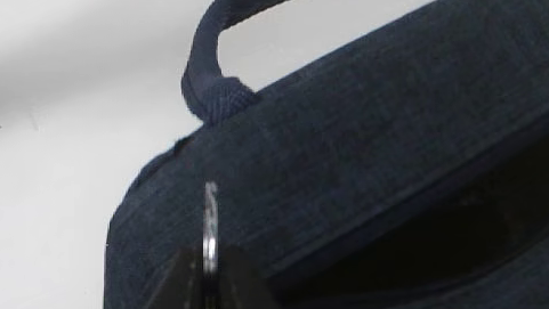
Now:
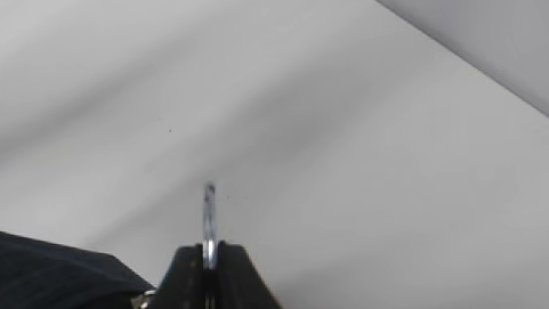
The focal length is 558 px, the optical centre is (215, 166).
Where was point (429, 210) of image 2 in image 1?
out of view
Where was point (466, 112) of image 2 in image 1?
out of view
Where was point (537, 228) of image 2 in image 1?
out of view
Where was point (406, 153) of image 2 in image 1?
out of view
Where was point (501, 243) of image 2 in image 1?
out of view
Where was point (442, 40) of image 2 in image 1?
out of view
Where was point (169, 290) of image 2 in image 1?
on the gripper
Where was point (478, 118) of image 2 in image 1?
out of view
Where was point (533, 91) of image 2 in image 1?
out of view
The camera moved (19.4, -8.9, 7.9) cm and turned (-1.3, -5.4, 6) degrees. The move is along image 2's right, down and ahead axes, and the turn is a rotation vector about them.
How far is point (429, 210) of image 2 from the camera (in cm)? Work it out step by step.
In image 1: out of view, so can't triangulate
Depth: about 27.9 cm
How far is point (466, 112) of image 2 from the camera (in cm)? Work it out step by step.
In image 1: out of view, so can't triangulate
Depth: about 30.9 cm
